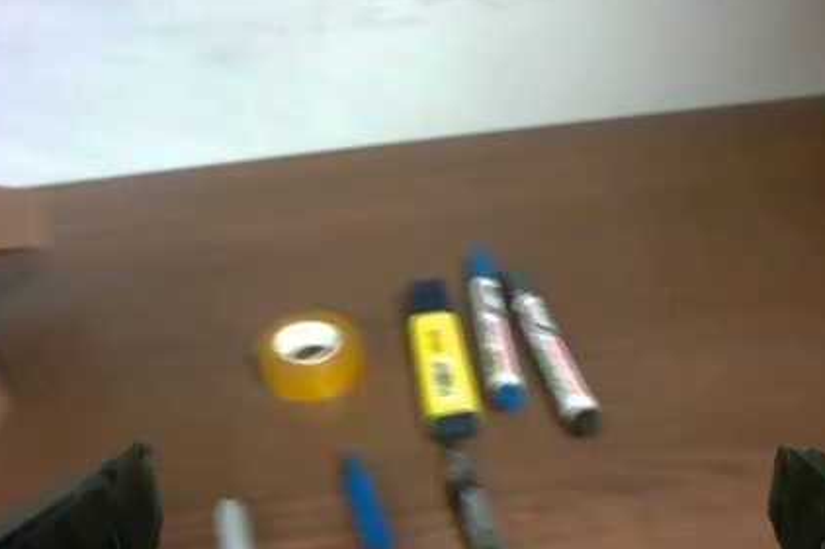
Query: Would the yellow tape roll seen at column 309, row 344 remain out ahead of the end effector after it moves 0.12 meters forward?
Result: yes
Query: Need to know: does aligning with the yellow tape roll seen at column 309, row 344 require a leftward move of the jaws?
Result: yes
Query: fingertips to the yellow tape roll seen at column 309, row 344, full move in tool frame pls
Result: left 0.093 meters, down 0.128 meters and forward 0.230 meters
